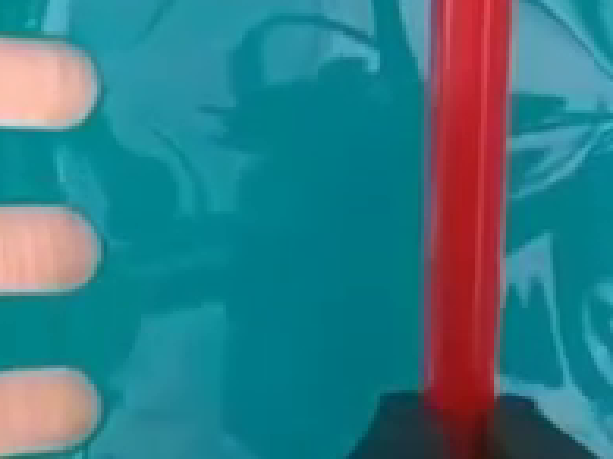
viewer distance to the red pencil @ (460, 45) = 9 centimetres
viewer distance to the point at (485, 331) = 10 centimetres
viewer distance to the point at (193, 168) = 17 centimetres
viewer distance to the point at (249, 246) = 17 centimetres
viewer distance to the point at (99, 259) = 17 centimetres
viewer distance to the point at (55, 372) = 17 centimetres
